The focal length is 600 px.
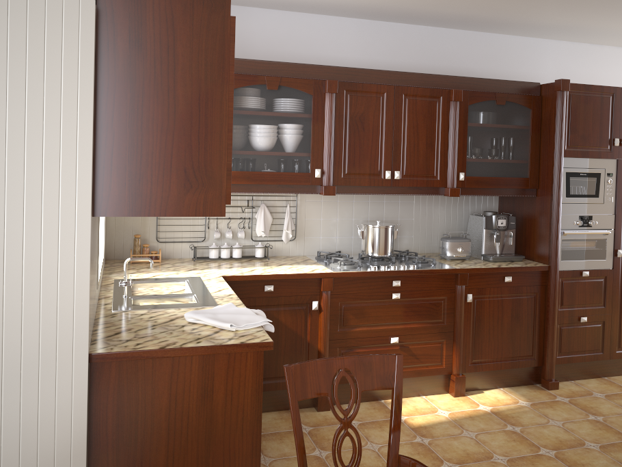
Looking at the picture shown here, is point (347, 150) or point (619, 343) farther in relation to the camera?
point (619, 343)

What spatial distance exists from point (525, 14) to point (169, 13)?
268 cm

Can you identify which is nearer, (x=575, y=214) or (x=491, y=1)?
(x=491, y=1)

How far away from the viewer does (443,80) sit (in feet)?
12.5

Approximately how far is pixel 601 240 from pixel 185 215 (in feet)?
10.5

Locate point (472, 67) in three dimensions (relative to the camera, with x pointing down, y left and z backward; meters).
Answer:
(-1.22, -1.19, -4.34)

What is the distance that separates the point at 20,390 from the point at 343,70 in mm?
2510

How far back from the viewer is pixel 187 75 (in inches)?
79.5

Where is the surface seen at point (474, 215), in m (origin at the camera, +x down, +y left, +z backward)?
(-0.12, -1.15, -4.22)

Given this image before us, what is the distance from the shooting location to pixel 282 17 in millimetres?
3887

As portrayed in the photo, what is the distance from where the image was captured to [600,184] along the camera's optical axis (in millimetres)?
4102

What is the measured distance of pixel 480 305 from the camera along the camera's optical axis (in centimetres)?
392

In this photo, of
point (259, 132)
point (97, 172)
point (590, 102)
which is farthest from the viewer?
point (590, 102)

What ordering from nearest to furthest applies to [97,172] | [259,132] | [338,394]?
1. [97,172]
2. [259,132]
3. [338,394]

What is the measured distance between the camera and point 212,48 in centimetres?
203

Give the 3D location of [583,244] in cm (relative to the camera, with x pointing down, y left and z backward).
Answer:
(7, -186, -411)

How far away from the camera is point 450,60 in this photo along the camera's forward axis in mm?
4281

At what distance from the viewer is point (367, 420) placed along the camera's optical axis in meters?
3.52

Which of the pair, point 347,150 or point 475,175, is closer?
point 347,150

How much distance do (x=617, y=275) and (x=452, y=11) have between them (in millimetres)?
2153

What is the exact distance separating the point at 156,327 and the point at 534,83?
3.00 m

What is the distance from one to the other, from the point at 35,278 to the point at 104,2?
896mm

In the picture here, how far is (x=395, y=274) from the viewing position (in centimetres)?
366
